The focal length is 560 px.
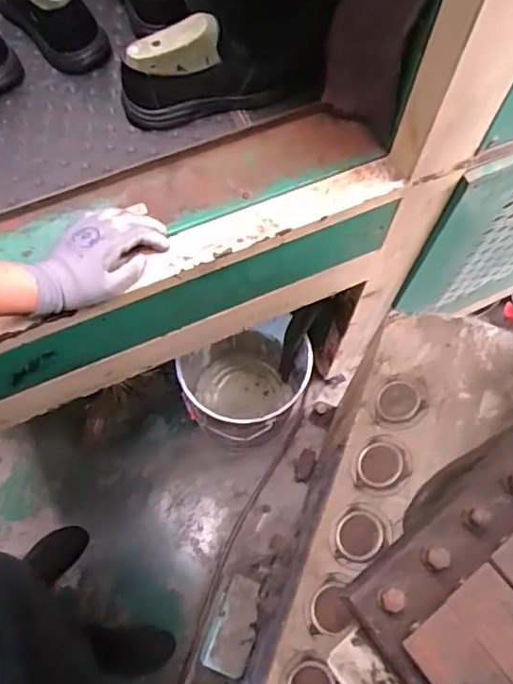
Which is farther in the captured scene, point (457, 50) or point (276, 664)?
point (276, 664)

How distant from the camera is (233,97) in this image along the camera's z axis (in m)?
0.763

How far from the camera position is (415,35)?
0.592m

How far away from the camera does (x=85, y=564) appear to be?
4.748ft

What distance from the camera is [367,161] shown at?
73.5 centimetres

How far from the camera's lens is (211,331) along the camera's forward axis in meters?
0.853

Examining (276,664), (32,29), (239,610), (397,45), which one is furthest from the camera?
(239,610)

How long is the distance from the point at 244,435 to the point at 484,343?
0.633 metres

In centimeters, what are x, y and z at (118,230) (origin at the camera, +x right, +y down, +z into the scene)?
(-15.4, -12.4, 64.0)

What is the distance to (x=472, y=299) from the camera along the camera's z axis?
1405 millimetres

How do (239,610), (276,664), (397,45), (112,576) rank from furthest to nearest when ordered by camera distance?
(112,576), (239,610), (276,664), (397,45)

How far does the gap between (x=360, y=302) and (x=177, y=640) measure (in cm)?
93.2

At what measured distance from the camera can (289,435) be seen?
1544mm

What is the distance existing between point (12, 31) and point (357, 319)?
2.500ft

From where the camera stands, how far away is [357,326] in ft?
3.847

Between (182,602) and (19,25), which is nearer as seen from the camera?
(19,25)

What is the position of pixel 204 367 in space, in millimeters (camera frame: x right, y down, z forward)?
(-144, 71, 1573)

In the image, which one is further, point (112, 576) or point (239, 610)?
point (112, 576)

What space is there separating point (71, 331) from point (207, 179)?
10.06 inches

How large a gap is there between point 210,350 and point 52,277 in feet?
3.161

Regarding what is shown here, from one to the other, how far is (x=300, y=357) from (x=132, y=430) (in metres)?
0.561

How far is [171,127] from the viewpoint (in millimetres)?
775

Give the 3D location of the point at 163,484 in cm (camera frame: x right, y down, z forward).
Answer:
(-24.9, 38.4, 151.8)
